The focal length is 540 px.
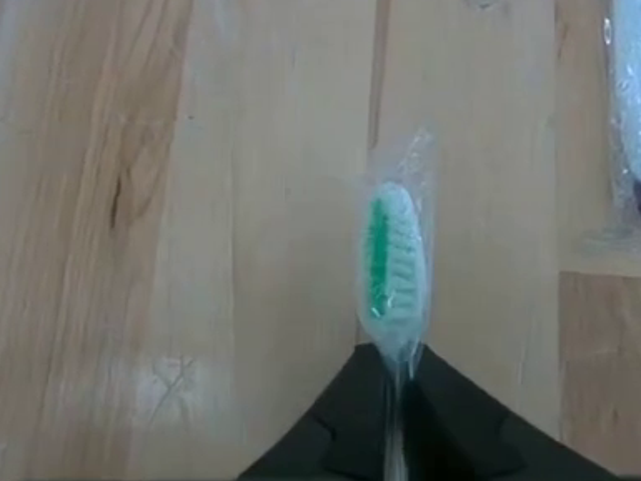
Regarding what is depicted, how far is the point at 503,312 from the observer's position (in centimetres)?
11.3

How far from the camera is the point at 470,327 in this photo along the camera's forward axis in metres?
0.112

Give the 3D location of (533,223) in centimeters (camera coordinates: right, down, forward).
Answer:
(4.7, -0.4, 11.8)

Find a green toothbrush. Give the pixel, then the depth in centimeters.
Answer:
(392,270), 10.7 centimeters

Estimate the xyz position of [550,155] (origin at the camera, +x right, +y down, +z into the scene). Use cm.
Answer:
(5.2, -1.9, 12.1)

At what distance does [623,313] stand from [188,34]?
0.116 m

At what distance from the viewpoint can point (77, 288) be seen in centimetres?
11.4

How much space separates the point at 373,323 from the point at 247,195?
0.129ft

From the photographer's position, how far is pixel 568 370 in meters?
0.110

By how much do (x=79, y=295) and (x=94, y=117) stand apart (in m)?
0.040

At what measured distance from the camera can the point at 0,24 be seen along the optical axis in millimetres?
128

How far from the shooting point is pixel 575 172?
12.0 centimetres

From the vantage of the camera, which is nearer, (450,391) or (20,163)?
(450,391)

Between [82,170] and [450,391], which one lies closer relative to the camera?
[450,391]

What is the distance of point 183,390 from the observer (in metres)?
0.109

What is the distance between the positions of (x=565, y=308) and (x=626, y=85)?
5.3cm

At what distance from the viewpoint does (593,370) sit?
11.0 centimetres
